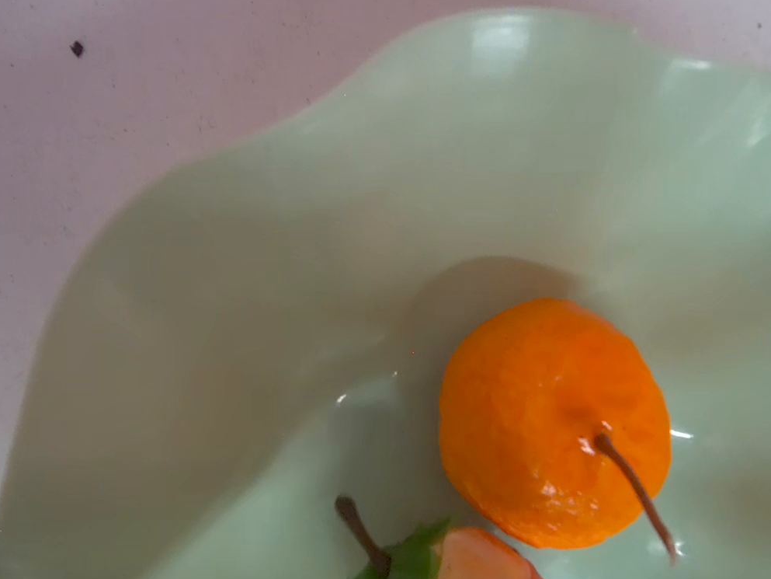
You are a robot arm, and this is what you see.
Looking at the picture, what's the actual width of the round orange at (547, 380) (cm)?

About 5.4 centimeters across.

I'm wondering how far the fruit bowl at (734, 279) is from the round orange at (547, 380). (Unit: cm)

~5.8 centimeters

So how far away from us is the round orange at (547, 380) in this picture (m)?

The camera is 0.119 meters from the round orange at (547, 380).

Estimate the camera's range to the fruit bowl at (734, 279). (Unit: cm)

The camera is 13.2 centimeters from the fruit bowl at (734, 279).

